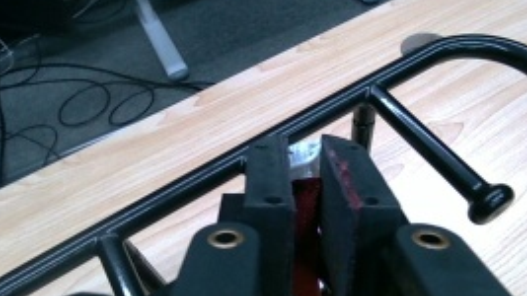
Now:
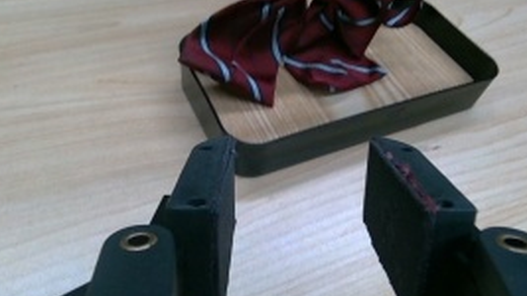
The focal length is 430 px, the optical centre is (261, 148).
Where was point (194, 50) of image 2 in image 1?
out of view
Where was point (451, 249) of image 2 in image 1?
on the gripper
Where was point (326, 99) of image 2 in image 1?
out of view
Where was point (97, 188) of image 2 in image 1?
out of view
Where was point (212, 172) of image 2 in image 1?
on the gripper
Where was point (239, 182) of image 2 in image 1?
out of view
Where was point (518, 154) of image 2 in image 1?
out of view
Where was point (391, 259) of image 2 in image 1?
on the gripper
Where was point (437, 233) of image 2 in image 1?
on the gripper
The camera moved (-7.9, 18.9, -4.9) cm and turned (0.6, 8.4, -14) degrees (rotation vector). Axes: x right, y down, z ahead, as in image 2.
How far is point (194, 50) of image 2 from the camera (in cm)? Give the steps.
In image 1: out of view, so can't triangulate
Depth ~ 24.3 cm
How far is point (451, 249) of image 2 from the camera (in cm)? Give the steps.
In image 1: it moves with the camera, so can't triangulate
Depth ~ 7.4 cm
